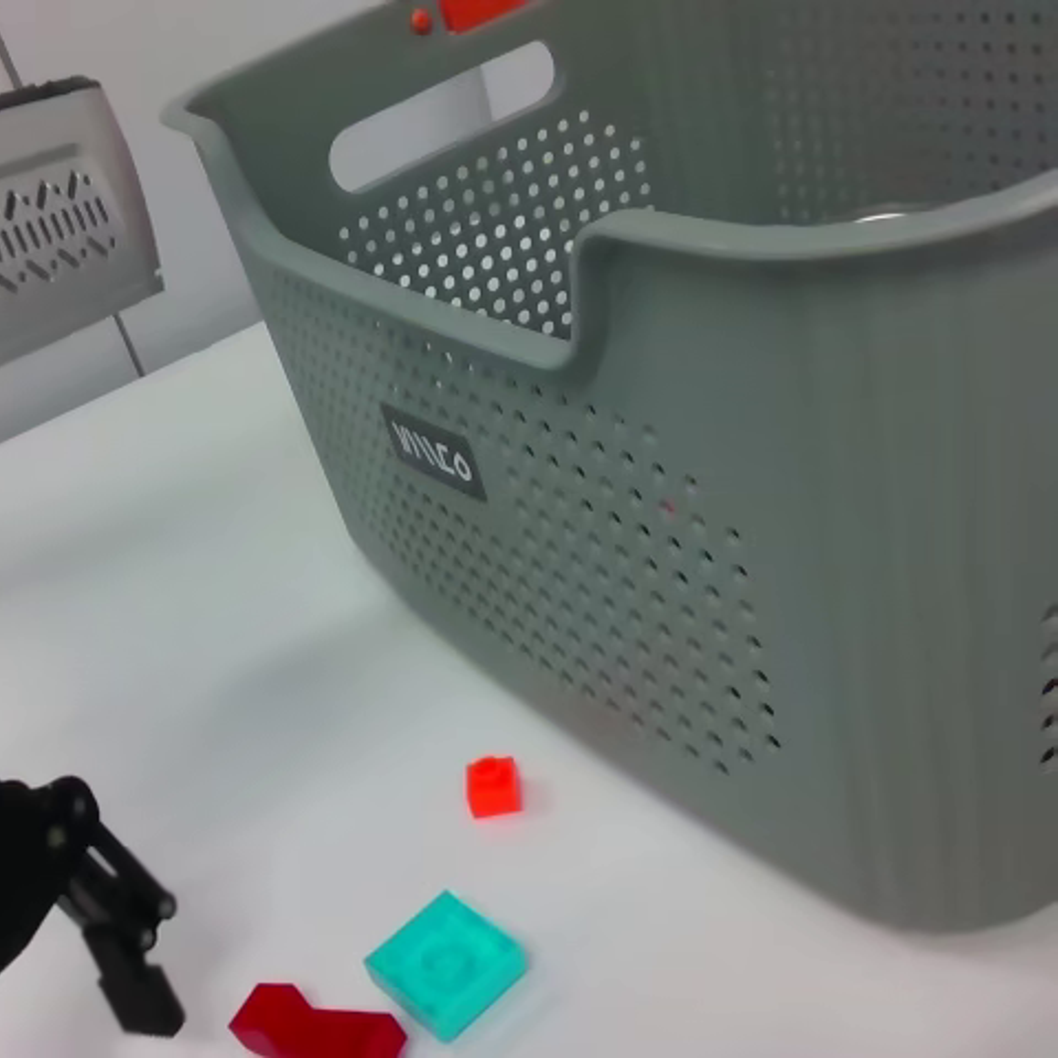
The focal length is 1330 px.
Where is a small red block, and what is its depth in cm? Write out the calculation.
Pixel: (492, 781)
Edges: (491, 758), (496, 813)
Apparent span = sqrt((496 - 491)^2 + (813 - 758)^2) = 55 px
True span: about 1.7 cm
Depth = focal length * true span / apparent span = 1330 * 1.7 / 55 = 41.1 cm
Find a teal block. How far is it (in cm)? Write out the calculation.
Pixel: (448, 964)
Edges: (404, 1007), (490, 921)
Apparent span = sqrt((490 - 404)^2 + (1007 - 921)^2) = 122 px
True span: about 3.2 cm
Depth = focal length * true span / apparent span = 1330 * 3.2 / 122 = 34.9 cm
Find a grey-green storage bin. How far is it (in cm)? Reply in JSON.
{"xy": [697, 450], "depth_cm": 28.0}
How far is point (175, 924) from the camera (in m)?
0.415
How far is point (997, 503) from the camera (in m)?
0.250
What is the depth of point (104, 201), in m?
0.297
